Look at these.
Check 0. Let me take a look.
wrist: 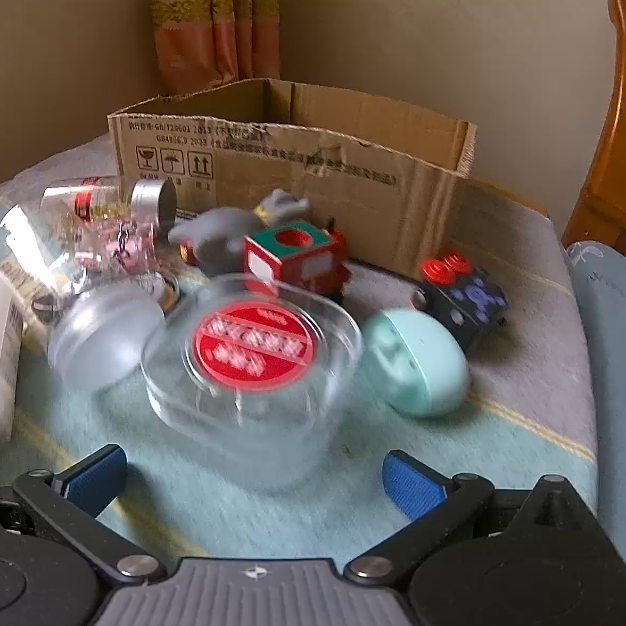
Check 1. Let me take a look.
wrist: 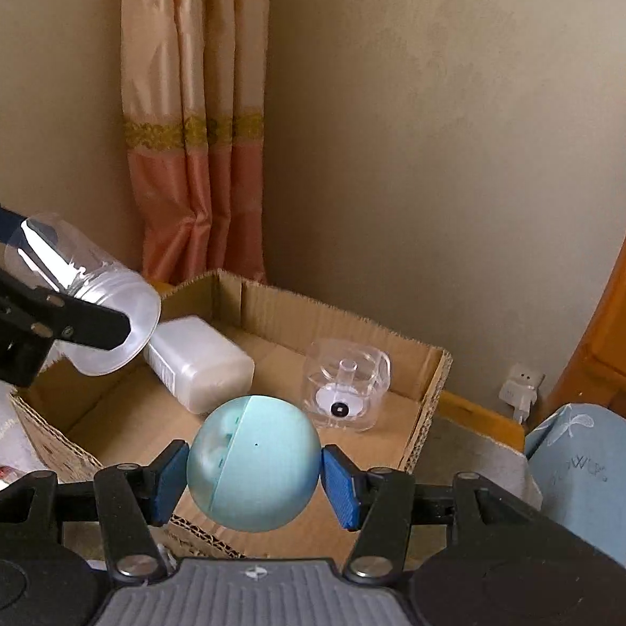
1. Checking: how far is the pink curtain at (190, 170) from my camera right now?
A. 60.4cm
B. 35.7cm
A
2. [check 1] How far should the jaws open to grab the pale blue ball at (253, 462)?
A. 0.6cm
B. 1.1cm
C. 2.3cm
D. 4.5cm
D
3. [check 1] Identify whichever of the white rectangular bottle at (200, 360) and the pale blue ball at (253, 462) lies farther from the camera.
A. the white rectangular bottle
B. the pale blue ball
A
